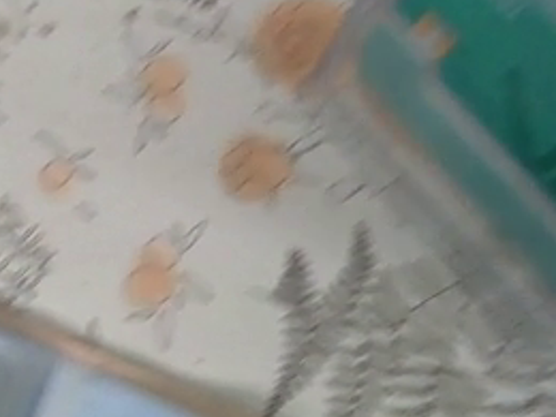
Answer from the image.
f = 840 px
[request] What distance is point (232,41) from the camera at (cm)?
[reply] 24.8 cm.
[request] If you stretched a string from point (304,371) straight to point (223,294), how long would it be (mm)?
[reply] 30 mm.
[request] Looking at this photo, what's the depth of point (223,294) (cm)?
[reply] 23.5 cm.
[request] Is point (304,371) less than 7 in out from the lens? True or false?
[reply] False.
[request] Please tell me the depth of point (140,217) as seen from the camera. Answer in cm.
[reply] 23.9 cm.
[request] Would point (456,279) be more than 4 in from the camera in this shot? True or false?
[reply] True.
